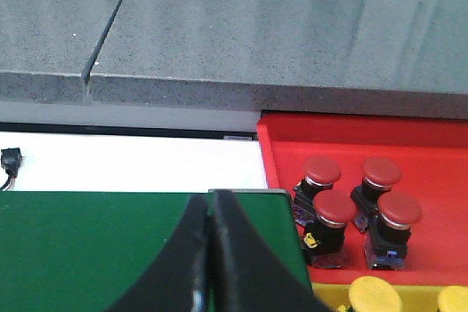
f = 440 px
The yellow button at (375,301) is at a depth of 12 in.
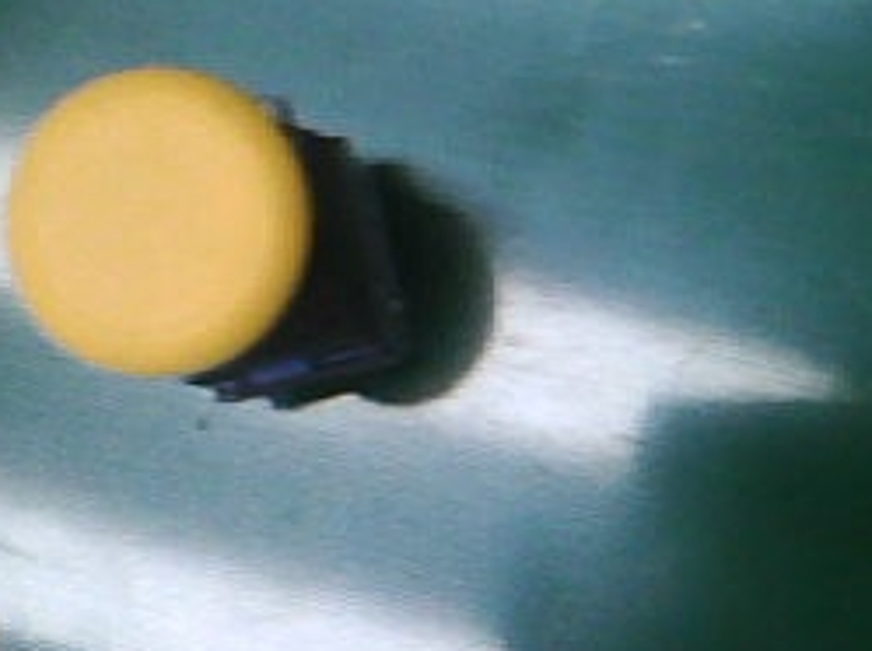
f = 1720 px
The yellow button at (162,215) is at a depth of 7 in.
